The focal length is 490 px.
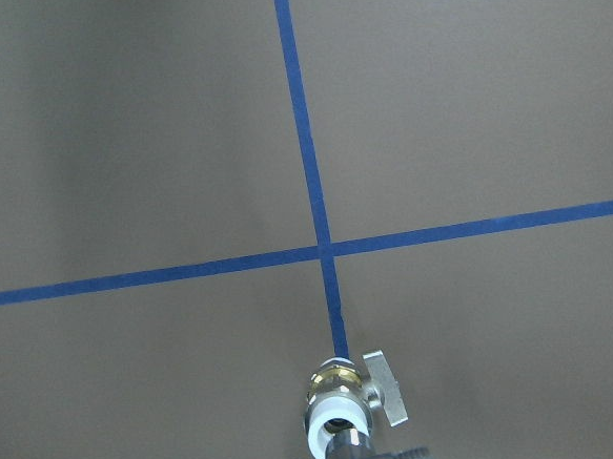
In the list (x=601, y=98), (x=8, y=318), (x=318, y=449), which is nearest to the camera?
(x=318, y=449)

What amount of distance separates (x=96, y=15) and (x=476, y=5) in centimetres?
27.5

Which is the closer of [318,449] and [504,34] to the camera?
[318,449]

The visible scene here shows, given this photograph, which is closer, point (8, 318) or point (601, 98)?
point (601, 98)

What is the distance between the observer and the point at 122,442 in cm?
37.3

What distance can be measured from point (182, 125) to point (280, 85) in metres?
0.077

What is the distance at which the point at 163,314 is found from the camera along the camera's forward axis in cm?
36.5

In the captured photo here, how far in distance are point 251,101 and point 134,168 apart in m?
0.101

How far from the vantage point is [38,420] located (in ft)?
1.240

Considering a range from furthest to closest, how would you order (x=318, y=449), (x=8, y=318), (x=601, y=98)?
(x=8, y=318), (x=601, y=98), (x=318, y=449)

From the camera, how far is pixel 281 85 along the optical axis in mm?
349

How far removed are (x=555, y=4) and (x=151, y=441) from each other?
0.431 meters

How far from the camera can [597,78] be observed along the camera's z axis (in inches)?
12.98

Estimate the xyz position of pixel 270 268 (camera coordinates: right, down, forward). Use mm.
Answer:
(-26, 29, 357)

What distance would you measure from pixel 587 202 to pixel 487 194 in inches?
2.71

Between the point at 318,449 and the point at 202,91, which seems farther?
the point at 202,91

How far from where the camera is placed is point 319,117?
0.348 m

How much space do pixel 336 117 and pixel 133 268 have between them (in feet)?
0.617

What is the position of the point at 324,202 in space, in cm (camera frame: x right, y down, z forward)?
(1.3, -2.0, 35.1)

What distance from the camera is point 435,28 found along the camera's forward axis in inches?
13.30

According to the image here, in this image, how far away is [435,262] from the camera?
0.346 metres

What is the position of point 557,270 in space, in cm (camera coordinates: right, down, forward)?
(17.7, 2.9, 33.9)

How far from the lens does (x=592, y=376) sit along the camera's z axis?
34.0cm
